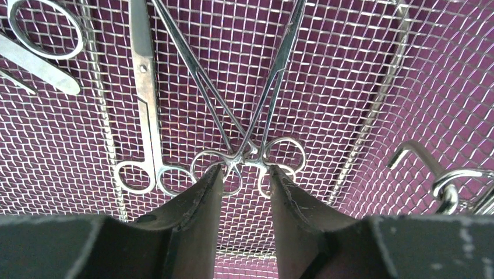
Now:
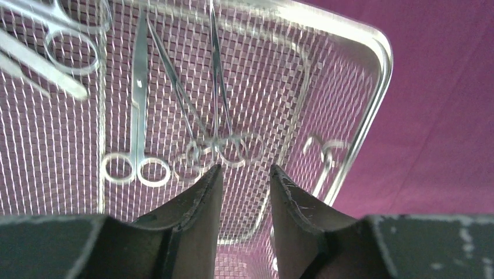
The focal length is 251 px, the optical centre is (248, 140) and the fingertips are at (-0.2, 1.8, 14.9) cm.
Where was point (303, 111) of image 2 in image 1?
[386, 109]
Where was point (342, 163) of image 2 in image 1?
[478, 205]
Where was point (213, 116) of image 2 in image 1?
[251, 108]
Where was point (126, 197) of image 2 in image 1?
[149, 208]
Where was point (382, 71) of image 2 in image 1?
out of view
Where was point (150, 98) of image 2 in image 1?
[160, 88]
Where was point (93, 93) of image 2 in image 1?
[88, 88]
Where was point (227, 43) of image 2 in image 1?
out of view
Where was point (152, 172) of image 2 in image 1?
[175, 183]
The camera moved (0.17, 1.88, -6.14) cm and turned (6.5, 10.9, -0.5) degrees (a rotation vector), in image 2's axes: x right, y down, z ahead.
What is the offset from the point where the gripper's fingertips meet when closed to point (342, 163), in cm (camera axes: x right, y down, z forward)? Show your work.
Same point in image 1: (478, 205)
Lens distortion: small
Without the rotation = (478, 205) rotated by (-6.5, -10.9, 0.5) degrees = (408, 227)
Shift in x = 408 - 342 = 66 px
Pixels from centre = 408 - 248 = 160 px
Depth = (focal length * move right - pixels from centre * move ahead) / shift = (251 * 0.17 - 160 * (-6.14)) / 66 = (42.67 - (-982.4)) / 66 = 1025.07 / 66 = 15.5 cm
Right of the camera = (x - centre x) * depth / focal length = (342 - 248) * 15.5 / 251 = 5.8 cm
Down from the camera = (y - centre y) * depth / focal length = (163 - 140) * 15.5 / 251 = 1.4 cm
Offset = (right, down, depth) - fingertips = (5.8, 1.4, 15.5) - (-0.2, 1.8, 14.9) = (6.0, -0.4, 0.6) cm
Would the fingertips close on that exact spot? no
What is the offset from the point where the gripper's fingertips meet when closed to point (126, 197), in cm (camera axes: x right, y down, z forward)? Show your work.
Same point in image 1: (149, 208)
Lens distortion: small
Without the rotation = (149, 208) rotated by (-6.5, -10.9, 0.5) degrees = (82, 248)
Shift in y = 248 - 197 = 51 px
Pixels from centre = 248 - 140 = 108 px
Depth = (focal length * move down - pixels from centre * move ahead) / shift = (251 * 1.88 - 108 * (-6.14)) / 51 = (471.88 - (-663.12)) / 51 = 1135 / 51 = 22.3 cm
Right of the camera = (x - centre x) * depth / focal length = (126 - 248) * 22.3 / 251 = -10.8 cm
Down from the camera = (y - centre y) * depth / focal length = (197 - 140) * 22.3 / 251 = 5.1 cm
Offset = (right, down, depth) - fingertips = (-10.8, 5.1, 22.3) - (-0.2, 1.8, 14.9) = (-10.6, 3.3, 7.4) cm
Would the fingertips close on that exact spot? no
